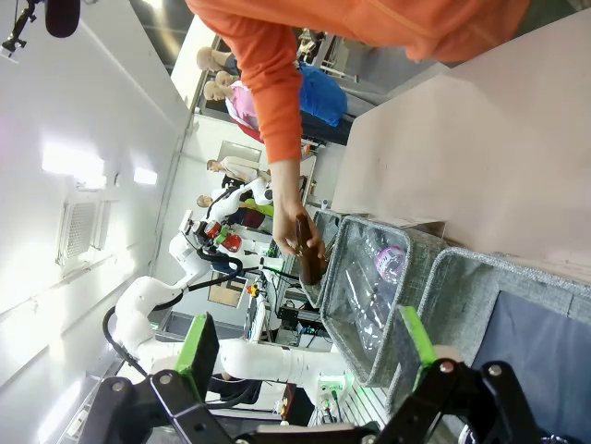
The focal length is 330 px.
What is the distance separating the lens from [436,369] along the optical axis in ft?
0.317

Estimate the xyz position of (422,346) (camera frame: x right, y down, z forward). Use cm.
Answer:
(4.5, 4.3, 11.0)

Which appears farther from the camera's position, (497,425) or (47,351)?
(47,351)

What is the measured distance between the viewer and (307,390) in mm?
982

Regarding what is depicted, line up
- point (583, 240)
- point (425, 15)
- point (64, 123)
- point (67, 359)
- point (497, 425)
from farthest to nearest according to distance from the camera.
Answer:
point (67, 359)
point (64, 123)
point (425, 15)
point (583, 240)
point (497, 425)

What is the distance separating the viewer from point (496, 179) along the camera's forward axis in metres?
0.389

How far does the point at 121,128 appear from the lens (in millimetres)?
3056

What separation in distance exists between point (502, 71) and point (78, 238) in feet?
10.505

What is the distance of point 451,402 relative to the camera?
0.089m

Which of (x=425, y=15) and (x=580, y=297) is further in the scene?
(x=425, y=15)

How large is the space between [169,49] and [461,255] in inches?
208.58

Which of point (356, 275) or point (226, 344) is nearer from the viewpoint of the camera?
point (356, 275)

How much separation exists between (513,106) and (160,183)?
17.282 ft

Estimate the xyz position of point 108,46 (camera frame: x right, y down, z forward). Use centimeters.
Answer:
(-159.4, -153.6, 223.1)

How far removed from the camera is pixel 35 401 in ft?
6.297

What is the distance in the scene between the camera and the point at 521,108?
0.352 meters

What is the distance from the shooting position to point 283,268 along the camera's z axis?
8.059 feet

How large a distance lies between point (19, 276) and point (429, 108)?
253.8 centimetres

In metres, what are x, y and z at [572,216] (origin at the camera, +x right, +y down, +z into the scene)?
(0.279, -0.011, 0.258)

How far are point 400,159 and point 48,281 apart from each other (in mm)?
2725

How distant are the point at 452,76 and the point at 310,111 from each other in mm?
1725

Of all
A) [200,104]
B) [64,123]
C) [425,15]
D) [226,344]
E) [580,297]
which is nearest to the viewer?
[580,297]

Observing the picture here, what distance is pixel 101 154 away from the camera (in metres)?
2.747
